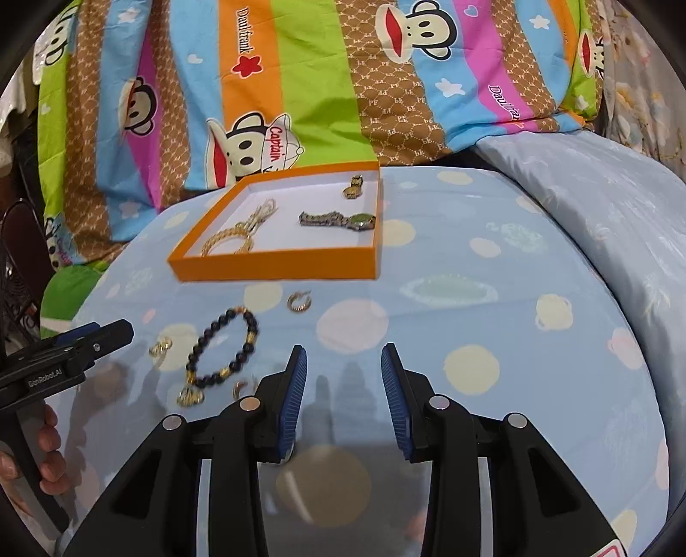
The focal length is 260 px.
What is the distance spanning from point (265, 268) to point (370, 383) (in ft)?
0.421

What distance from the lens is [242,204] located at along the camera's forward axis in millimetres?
360

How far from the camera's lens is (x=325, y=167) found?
0.348 meters

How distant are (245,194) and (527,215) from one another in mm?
388

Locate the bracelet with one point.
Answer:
[223,347]

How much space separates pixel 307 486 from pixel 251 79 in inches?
25.54

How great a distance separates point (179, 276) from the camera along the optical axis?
0.240 m

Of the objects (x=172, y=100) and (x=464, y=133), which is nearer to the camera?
(x=464, y=133)

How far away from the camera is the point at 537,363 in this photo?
0.435ft

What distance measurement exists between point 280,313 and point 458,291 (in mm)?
135

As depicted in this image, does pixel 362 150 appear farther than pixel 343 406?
Yes

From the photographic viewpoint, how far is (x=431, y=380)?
143mm

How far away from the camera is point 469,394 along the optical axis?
0.431ft

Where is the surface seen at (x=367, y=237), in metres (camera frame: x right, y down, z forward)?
(0.022, -0.049, 0.252)

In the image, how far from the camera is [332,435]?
0.421 ft

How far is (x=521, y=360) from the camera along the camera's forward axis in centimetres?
13.7

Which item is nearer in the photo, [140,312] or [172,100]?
[140,312]

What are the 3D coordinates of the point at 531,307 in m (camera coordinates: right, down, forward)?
(0.140, 0.014, 0.164)
